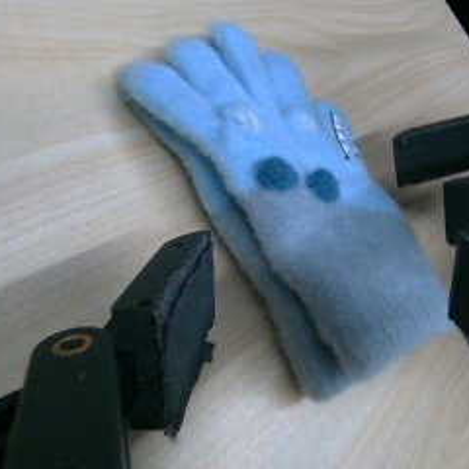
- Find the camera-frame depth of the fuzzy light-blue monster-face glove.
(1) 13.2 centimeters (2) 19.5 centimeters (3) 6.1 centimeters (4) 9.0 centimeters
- 1
